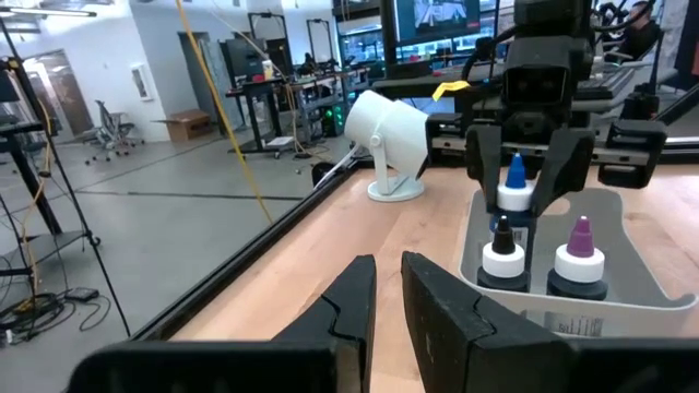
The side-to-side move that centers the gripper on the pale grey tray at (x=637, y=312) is 16 cm to the right.
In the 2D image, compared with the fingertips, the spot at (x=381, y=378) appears lower.
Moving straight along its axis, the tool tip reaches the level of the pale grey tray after 8 cm.
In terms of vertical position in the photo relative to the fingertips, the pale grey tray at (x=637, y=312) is further down.
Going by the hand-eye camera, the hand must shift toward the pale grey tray down.
